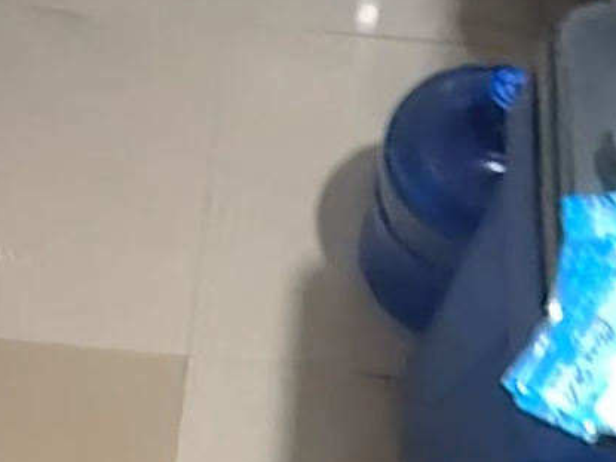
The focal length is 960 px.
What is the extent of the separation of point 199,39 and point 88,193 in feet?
1.107

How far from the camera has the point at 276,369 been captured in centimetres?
149.1

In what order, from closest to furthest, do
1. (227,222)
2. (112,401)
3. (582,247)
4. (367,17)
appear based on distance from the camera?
(582,247), (112,401), (227,222), (367,17)

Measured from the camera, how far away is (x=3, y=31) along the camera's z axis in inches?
64.80

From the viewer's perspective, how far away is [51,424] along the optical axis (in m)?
1.332

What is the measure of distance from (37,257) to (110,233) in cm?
13.3

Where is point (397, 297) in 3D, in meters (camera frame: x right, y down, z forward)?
(0.131, 0.099, 1.432)

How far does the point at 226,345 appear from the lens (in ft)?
5.053

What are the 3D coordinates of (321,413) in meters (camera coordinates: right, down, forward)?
(0.019, 0.270, 1.425)

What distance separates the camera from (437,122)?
3.809ft

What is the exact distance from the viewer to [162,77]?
1.697 metres

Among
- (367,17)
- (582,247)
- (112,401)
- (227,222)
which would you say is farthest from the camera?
(367,17)

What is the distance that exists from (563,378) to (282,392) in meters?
0.896

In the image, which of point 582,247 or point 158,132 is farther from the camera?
point 158,132

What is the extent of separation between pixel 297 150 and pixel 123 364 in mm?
488

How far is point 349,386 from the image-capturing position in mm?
1421

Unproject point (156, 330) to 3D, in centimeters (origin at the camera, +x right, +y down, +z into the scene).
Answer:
(-25.2, 16.5, 158.5)

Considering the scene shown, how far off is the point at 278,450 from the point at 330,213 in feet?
1.307

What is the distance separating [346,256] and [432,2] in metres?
0.671

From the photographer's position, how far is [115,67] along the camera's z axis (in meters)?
1.695

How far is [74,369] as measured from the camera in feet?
4.548

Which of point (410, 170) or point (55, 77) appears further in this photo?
point (55, 77)

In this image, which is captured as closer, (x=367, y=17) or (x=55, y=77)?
(x=55, y=77)
